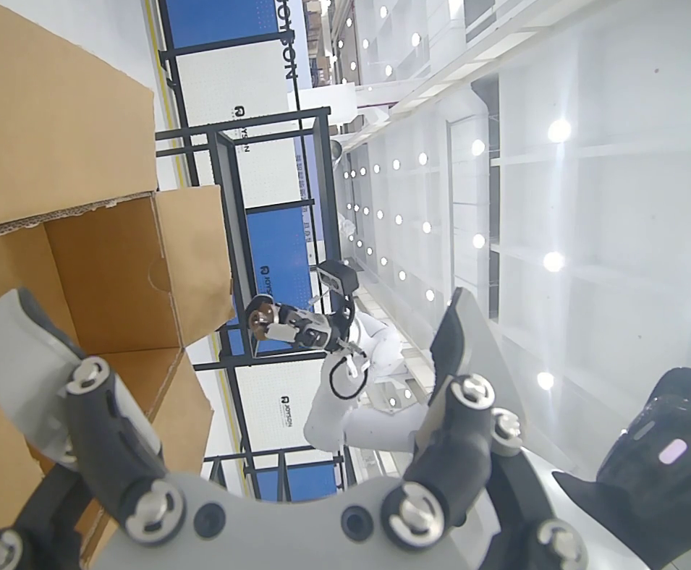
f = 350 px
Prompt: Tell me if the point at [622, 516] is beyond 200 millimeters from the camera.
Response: Yes.

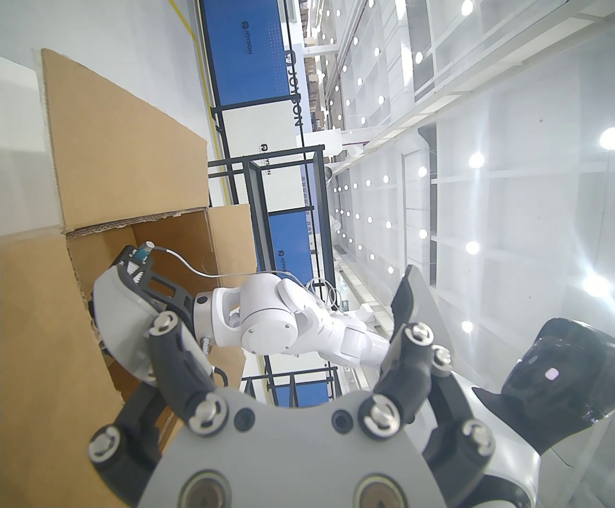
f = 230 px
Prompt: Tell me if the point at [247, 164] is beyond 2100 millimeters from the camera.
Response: No.

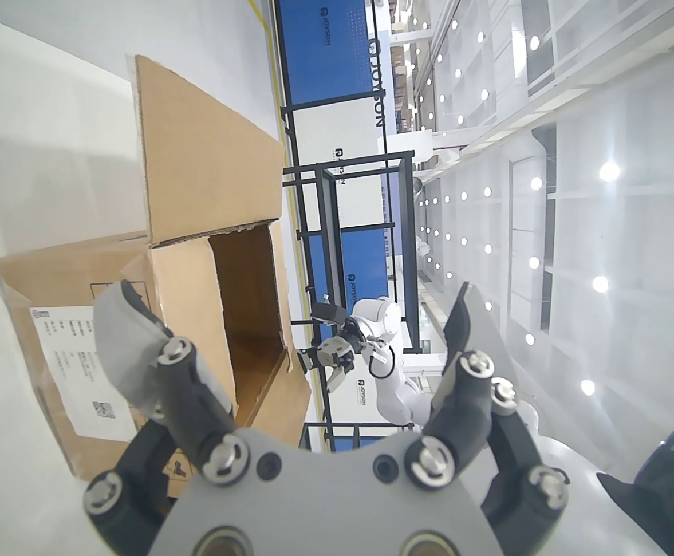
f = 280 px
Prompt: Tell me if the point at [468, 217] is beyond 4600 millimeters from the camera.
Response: Yes.

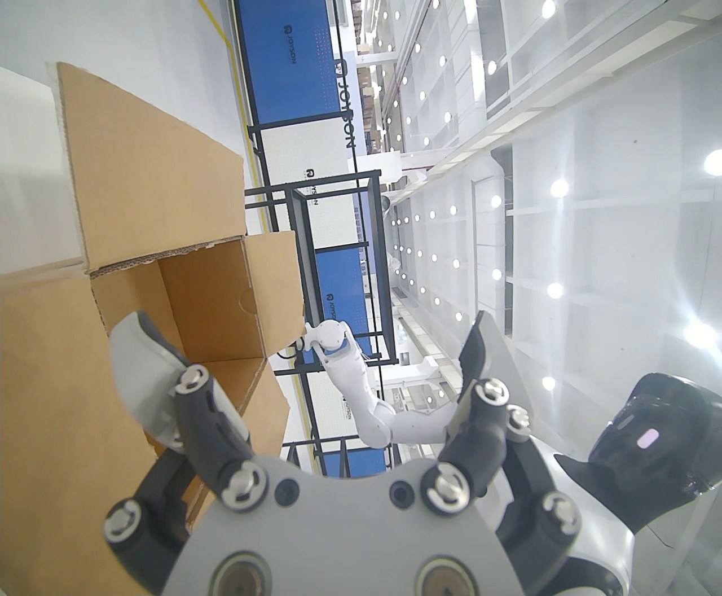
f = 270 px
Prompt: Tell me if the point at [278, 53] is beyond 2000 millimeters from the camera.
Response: Yes.

